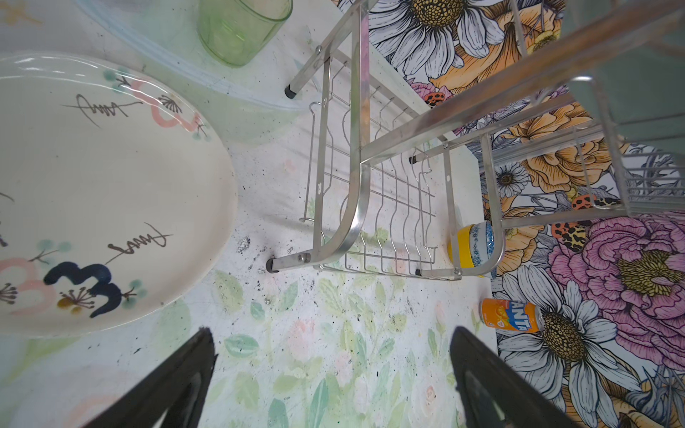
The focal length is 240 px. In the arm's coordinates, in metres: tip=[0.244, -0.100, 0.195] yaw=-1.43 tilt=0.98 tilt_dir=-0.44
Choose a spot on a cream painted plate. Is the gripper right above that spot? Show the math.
Cream painted plate: at (111, 186)
Where the gripper would land: (206, 311)
Offset right in the image ≈ -0.088 m
Offset up in the image ≈ 0.094 m
Image right, in the arm's axes = (cos(yaw), sin(yaw)) = (cos(-1.43), sin(-1.43)) = (0.140, -0.990)
Image up, in the arm's axes = (-sin(yaw), cos(yaw)) = (0.990, 0.140)
Move = offset right × image right + offset up × image up = -0.088 × (0.140, -0.990) + 0.094 × (0.990, 0.140) = (0.081, 0.100) m
Goal = tip + move = (0.244, -0.100) + (0.081, 0.100) = (0.325, 0.000) m
Length of the move = √(0.081² + 0.100²) = 0.129 m
Lined up (within 0.02 m)? 0.129 ≥ 0.02, so no
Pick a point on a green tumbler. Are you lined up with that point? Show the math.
Green tumbler: at (241, 29)
Where the gripper would land: (206, 311)
Offset right in the image ≈ -0.020 m (measured in the arm's xy plane; from this camera angle, the point appears right of the landing spot)
Offset up in the image ≈ 0.248 m
Image right, in the arm's axes = (cos(yaw), sin(yaw)) = (cos(-1.43), sin(-1.43)) = (0.140, -0.990)
Image up, in the arm's axes = (-sin(yaw), cos(yaw)) = (0.990, 0.140)
Move = offset right × image right + offset up × image up = -0.020 × (0.140, -0.990) + 0.248 × (0.990, 0.140) = (0.243, 0.055) m
Goal = tip + move = (0.244, -0.100) + (0.243, 0.055) = (0.487, -0.045) m
Length of the move = √(0.243² + 0.055²) = 0.249 m
Lined up (within 0.02 m)? 0.249 ≥ 0.02, so no
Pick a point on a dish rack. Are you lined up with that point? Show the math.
Dish rack: at (358, 148)
Where the gripper would land: (206, 311)
Offset right in the image ≈ 0.053 m
Offset up in the image ≈ 0.115 m
Image right, in the arm's axes = (cos(yaw), sin(yaw)) = (cos(-1.43), sin(-1.43)) = (0.140, -0.990)
Image up, in the arm's axes = (-sin(yaw), cos(yaw)) = (0.990, 0.140)
Move = offset right × image right + offset up × image up = 0.053 × (0.140, -0.990) + 0.115 × (0.990, 0.140) = (0.121, -0.036) m
Goal = tip + move = (0.244, -0.100) + (0.121, -0.036) = (0.365, -0.136) m
Length of the move = √(0.121² + (-0.036)²) = 0.126 m
Lined up (within 0.02 m)? 0.126 ≥ 0.02, so no
